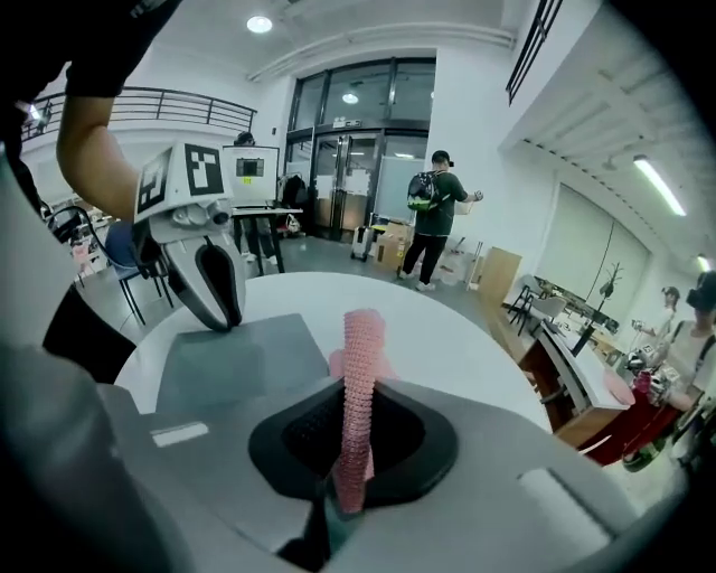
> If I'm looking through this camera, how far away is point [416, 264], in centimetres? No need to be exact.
About 270 centimetres
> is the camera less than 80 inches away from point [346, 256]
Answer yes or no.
No
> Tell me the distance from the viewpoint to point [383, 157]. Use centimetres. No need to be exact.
About 302 centimetres
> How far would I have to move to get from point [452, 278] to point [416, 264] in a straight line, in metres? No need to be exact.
About 0.62 metres
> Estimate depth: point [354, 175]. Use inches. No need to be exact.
About 133 inches
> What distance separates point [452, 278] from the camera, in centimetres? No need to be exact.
About 250 centimetres
